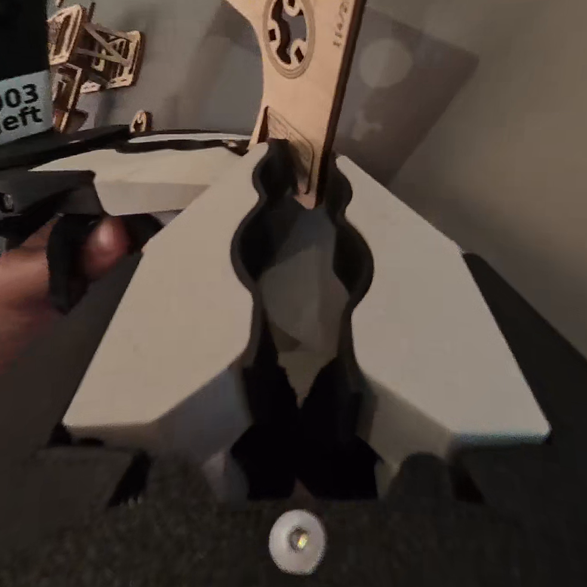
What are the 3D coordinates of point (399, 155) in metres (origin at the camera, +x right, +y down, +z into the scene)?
(0.033, -0.044, 0.142)

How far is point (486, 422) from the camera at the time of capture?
0.068 metres

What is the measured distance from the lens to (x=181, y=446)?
0.234ft

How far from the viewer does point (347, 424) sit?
0.153 meters

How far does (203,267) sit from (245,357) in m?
0.024

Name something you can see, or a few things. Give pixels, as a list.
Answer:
- partly built wooden model (97, 59)

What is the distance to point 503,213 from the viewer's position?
0.117 metres

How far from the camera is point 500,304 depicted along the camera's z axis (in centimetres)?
8.4

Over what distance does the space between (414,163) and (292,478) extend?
4.21 inches

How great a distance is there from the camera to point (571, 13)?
0.103 metres

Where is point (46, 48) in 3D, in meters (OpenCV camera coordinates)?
(-0.117, -0.117, 0.214)

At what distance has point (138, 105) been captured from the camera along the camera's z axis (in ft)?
1.018

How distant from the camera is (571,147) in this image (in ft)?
0.343

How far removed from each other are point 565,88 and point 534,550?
9.9 centimetres
